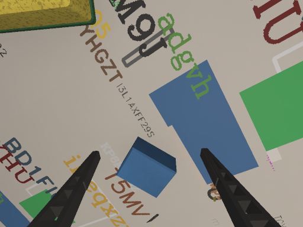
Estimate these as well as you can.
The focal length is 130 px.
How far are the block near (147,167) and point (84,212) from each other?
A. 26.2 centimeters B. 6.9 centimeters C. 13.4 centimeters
C.
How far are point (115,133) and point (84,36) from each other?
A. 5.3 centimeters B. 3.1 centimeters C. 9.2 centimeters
C.
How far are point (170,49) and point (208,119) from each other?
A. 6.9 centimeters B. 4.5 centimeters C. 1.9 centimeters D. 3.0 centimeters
A.
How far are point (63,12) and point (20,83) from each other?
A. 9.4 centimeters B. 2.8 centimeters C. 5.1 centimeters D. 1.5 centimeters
A.
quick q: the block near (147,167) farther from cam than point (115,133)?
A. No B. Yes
A.
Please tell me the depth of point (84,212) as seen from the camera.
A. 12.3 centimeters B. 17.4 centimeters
B.
